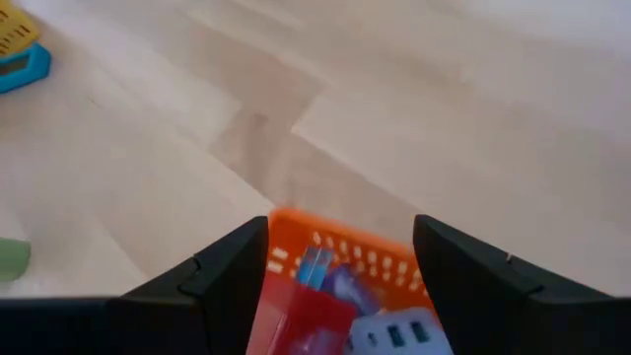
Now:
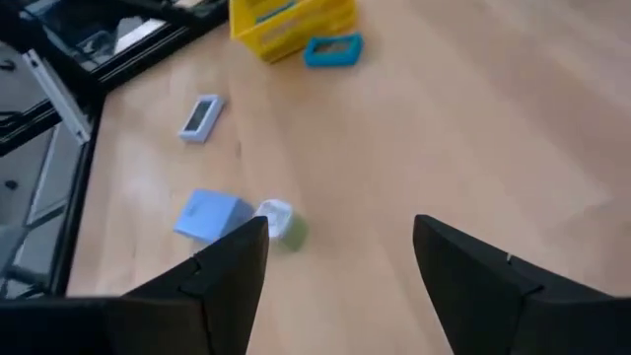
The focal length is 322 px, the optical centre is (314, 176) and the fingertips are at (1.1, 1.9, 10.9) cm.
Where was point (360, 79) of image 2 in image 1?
[57, 92]
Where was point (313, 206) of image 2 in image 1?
[30, 223]
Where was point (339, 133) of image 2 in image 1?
[45, 147]
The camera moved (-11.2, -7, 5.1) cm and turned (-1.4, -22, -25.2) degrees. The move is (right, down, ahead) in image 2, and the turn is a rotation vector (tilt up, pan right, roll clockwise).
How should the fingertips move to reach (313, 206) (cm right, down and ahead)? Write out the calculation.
Same point in image 1: (30, 223)
Lens distortion: small
Without the rotation = (30, 223) rotated by (1.4, 22, 25.2) degrees = (204, 130)
Disparity in x = 204 - 313 = -109 px
Pixels from centre = 204 - 314 = -110 px
Depth = (focal length * move right - pixels from centre * move ahead) / disparity = (322 * (-11.2) - (-110) * 5.1) / (-109) = (-3606.4 - (-561)) / (-109) = -3045.4 / (-109) = 27.9 cm
Right of the camera = (x - centre x) * depth / focal length = (313 - 314) * 27.9 / 322 = -0.1 cm
Down from the camera = (y - centre y) * depth / focal length = (206 - 176) * 27.9 / 322 = 2.6 cm
From the fingertips = (right, down, depth) - fingertips = (-0.1, 2.6, 27.9) - (1.1, 1.9, 10.9) = (-1.2, 0.7, 17.0) cm
Would closing now pinch that exact spot? no
